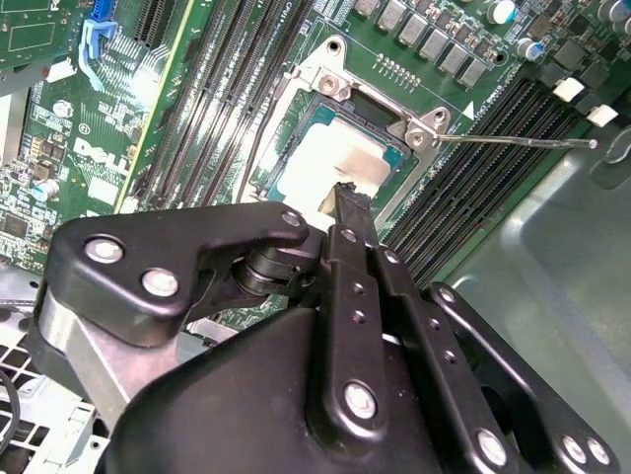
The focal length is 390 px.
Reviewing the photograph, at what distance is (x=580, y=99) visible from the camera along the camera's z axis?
15.2cm

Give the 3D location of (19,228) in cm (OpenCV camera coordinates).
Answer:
(-16.0, -0.3, 20.9)

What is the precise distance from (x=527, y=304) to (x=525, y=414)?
90 millimetres

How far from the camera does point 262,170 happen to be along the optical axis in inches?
7.31

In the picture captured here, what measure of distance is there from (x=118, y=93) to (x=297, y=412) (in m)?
0.163

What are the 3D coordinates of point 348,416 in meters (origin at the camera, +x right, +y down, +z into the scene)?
(0.005, 0.028, 0.060)

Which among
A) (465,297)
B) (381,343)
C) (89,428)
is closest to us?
(381,343)

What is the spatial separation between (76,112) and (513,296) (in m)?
0.217

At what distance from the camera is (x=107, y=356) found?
0.220ft

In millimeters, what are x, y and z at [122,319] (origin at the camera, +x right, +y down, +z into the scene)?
(-33, 15, 67)

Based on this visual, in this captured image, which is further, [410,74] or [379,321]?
[410,74]

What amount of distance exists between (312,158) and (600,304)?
5.07 inches

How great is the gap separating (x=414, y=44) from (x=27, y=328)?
0.293m

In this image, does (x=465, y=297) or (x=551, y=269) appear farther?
(x=465, y=297)

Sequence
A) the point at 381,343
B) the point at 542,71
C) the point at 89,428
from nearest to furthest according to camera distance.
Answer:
the point at 381,343 → the point at 542,71 → the point at 89,428

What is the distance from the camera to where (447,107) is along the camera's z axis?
0.566 feet

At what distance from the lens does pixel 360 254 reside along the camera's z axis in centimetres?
11.8

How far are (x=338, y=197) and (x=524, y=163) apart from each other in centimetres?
9.7

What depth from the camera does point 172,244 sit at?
82mm

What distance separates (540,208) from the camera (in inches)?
7.57

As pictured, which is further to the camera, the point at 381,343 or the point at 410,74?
the point at 410,74

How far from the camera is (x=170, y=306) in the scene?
69 millimetres

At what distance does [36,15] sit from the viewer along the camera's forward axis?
0.387 feet
